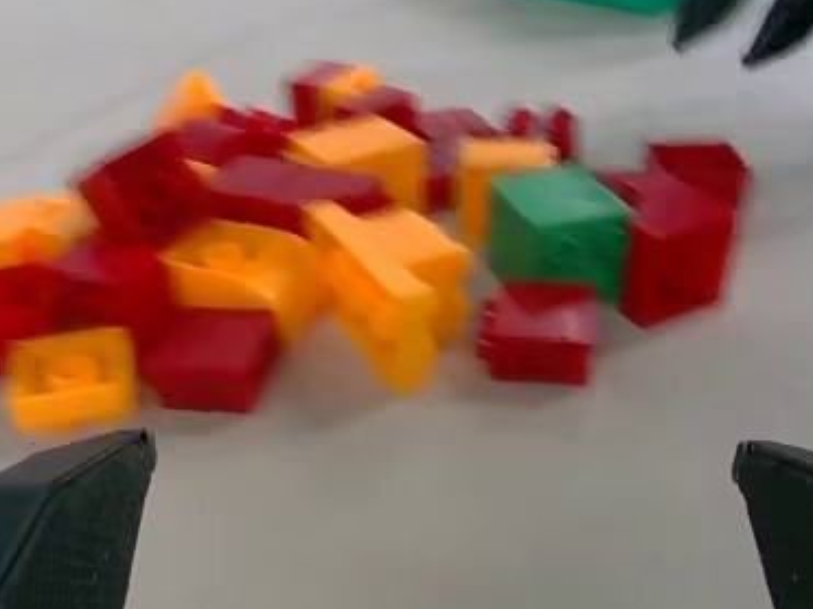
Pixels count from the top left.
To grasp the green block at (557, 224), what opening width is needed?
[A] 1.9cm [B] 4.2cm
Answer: B
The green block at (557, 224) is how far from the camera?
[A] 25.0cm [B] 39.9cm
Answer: A
